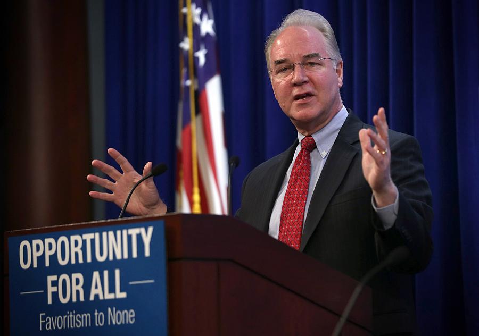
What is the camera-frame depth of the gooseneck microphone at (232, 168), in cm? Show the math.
Edge pixels: (234, 155), (231, 214)
True size parallel to the image plane ≈ 10.5 cm
Size in pixels = √((234 − 231)² + (214 − 155)²) = 59 px
Focal length ≈ 1820 px
Depth = focal length × true size ÷ size in pixels = 1820 × 10.5 ÷ 59 = 323.9 cm
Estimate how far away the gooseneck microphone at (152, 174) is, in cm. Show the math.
Edge pixels: (166, 165), (118, 217)
True size parallel to the image plane ≈ 11.8 cm
Size in pixels = √((166 − 118)² + (217 − 165)²) = 71 px
Depth = focal length × true size ÷ size in pixels = 1820 × 11.8 ÷ 71 = 302.5 cm
